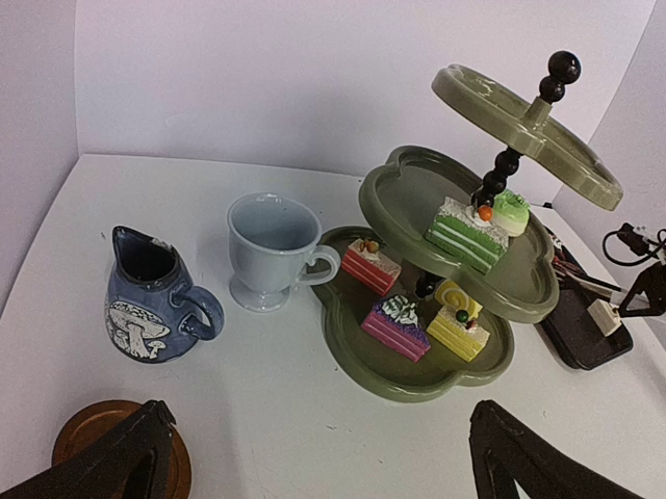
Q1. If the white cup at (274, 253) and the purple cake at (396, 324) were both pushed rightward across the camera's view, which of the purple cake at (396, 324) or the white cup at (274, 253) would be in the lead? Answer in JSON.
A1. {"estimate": "the purple cake"}

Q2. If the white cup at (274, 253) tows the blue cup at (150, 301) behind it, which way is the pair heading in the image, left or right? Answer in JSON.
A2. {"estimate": "right"}

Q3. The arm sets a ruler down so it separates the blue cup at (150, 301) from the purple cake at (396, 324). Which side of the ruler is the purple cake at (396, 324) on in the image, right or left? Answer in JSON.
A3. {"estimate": "right"}

